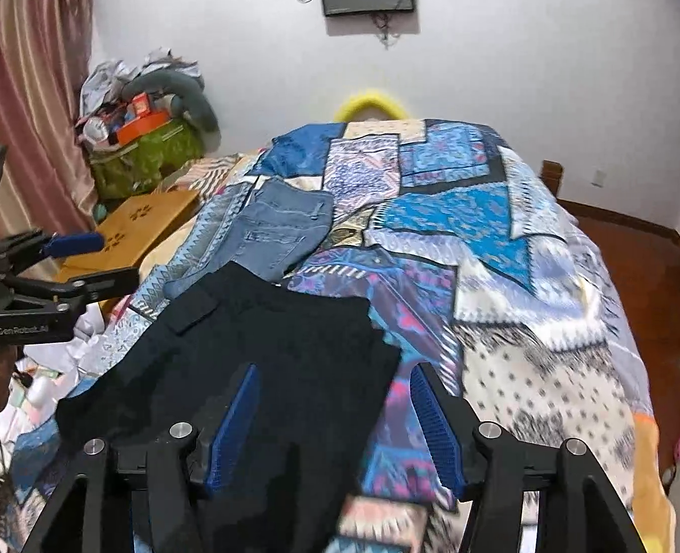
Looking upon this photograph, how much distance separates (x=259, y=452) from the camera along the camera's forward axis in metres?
0.176

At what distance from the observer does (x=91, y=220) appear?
1297mm

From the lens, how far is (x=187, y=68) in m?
1.254

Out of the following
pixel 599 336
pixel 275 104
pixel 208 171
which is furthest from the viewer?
pixel 275 104

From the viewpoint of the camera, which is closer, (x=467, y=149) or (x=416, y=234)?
(x=416, y=234)

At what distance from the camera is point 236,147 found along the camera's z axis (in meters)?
1.634

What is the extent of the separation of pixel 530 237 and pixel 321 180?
0.444 metres

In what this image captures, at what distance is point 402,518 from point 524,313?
280 millimetres

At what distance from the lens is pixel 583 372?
259 millimetres

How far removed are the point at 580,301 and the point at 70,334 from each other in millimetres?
527

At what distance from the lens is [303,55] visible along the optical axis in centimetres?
121.8

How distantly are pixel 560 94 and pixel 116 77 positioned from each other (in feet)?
7.541

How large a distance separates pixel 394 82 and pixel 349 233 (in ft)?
3.959

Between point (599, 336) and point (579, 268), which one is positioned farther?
point (579, 268)

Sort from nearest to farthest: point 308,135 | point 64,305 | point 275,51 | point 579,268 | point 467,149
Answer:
1. point 64,305
2. point 579,268
3. point 467,149
4. point 308,135
5. point 275,51

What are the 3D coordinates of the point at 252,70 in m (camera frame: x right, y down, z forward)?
(-0.437, -1.059, 1.305)

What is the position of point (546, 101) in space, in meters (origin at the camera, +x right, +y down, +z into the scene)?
(0.979, -0.842, 1.068)

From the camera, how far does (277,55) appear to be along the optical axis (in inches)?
48.54

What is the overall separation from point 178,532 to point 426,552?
0.579 feet

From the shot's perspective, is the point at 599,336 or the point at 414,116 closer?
the point at 599,336

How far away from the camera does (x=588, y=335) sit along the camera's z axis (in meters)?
0.279

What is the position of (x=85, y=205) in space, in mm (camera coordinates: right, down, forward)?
(-1424, -427, 1293)

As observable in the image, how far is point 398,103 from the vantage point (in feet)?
4.290
